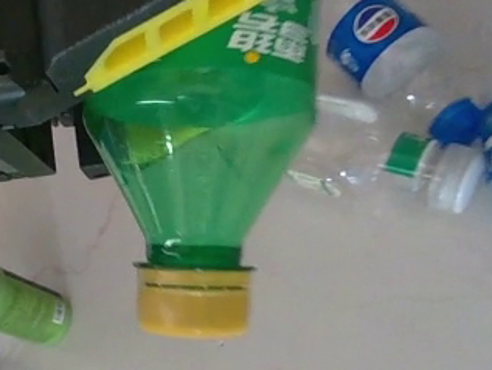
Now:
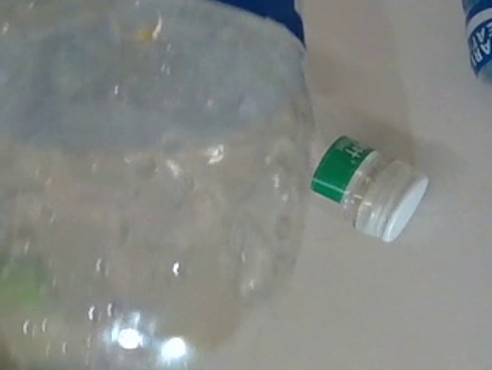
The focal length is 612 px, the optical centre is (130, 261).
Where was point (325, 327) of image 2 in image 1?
out of view
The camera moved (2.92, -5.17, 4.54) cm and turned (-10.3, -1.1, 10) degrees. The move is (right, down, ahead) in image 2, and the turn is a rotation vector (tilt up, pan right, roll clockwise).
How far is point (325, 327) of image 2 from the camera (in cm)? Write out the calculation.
Match in image 1: out of view, so can't triangulate
Estimated depth: about 35.2 cm
